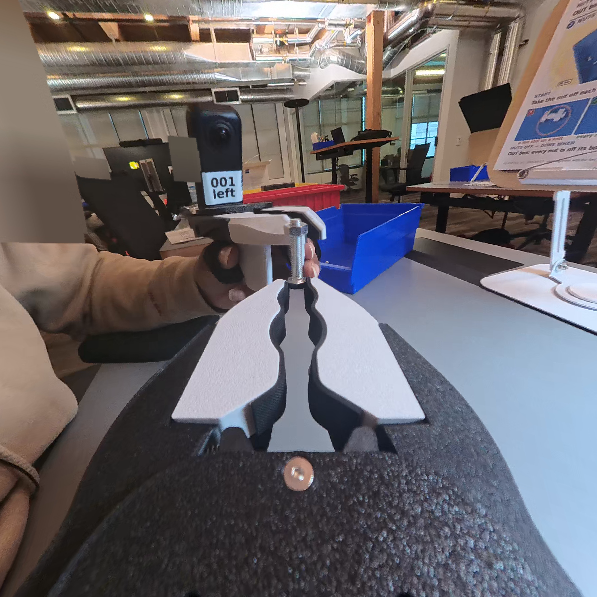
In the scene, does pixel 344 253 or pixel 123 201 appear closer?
pixel 344 253

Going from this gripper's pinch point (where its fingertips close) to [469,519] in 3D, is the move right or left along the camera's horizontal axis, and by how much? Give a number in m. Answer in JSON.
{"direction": "right", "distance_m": 0.030}

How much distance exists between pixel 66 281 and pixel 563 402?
0.510 m

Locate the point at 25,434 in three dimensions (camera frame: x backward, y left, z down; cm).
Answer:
(-20.0, 21.7, 10.9)

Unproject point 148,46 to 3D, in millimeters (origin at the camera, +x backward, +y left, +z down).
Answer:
(-3975, 2386, -4004)

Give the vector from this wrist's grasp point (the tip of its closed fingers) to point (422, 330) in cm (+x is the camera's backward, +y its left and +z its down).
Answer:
(-17.2, -15.7, 4.8)

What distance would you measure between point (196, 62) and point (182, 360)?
626.9 centimetres

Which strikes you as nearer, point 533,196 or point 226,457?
point 226,457

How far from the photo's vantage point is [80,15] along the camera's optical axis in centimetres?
320.2

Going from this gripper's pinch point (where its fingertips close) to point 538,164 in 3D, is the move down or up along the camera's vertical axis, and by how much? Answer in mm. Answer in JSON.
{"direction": "up", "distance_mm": 163}

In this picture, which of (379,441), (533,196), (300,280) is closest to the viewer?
(379,441)

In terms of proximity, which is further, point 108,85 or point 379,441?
point 108,85

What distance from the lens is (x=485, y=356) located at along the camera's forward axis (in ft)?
0.866

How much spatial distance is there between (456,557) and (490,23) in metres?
5.890

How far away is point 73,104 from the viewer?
4986 mm

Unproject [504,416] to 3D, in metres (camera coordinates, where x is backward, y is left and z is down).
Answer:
(-0.204, -0.167, 0.096)

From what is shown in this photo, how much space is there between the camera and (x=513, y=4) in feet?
11.010

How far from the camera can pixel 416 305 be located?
1.212ft

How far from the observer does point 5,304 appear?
0.225 meters

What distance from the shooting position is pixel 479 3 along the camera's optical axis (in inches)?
126.58

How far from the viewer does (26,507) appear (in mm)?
179

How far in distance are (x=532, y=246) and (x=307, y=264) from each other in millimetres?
3126

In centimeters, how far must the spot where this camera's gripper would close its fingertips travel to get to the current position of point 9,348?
26.3

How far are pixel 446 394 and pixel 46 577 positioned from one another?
0.292 feet

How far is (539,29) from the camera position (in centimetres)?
344.2

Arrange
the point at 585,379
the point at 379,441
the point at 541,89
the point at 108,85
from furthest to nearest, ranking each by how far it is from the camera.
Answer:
the point at 108,85
the point at 541,89
the point at 585,379
the point at 379,441

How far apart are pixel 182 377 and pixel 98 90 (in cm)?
687.5
